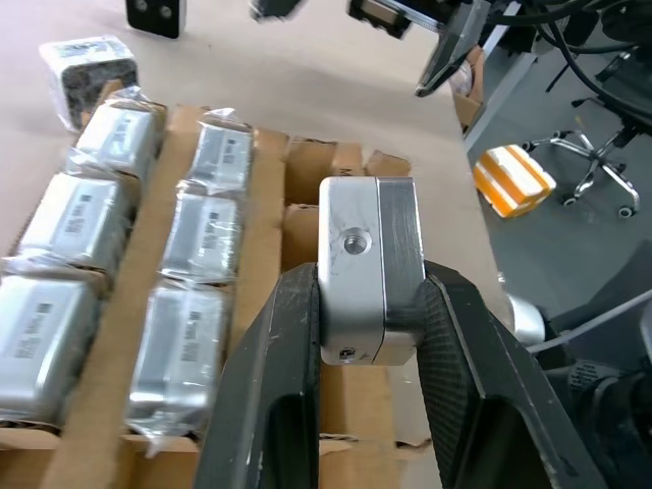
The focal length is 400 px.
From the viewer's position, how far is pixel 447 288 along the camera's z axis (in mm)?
78

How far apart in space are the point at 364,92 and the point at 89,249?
25.6cm

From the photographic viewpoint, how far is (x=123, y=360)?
0.127 metres

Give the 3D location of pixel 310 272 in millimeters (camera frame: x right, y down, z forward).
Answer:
(-3, 6, 91)

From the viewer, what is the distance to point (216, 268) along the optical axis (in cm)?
14.5

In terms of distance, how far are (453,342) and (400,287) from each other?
0.020 m

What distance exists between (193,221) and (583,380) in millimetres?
320

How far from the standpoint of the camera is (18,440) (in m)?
0.114

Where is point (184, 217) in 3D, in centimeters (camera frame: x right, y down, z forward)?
(-5.3, -1.1, 15.2)

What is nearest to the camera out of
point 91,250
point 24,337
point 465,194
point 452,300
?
point 452,300

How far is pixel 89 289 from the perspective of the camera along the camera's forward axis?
0.132m

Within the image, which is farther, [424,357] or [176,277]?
[176,277]

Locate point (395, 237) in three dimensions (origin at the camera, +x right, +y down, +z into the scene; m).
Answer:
(0.016, -0.002, 0.089)

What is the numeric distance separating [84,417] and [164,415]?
2.4 centimetres

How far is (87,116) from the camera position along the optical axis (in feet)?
0.707

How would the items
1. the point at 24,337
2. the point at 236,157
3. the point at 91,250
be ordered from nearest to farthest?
the point at 24,337
the point at 91,250
the point at 236,157

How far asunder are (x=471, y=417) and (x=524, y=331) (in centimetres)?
33.9

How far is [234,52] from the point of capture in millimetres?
309

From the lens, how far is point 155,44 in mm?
287

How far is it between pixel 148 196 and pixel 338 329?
119mm

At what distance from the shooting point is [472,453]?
2.52 inches

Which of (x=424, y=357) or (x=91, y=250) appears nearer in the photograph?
(x=424, y=357)

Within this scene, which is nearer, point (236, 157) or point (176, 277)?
point (176, 277)
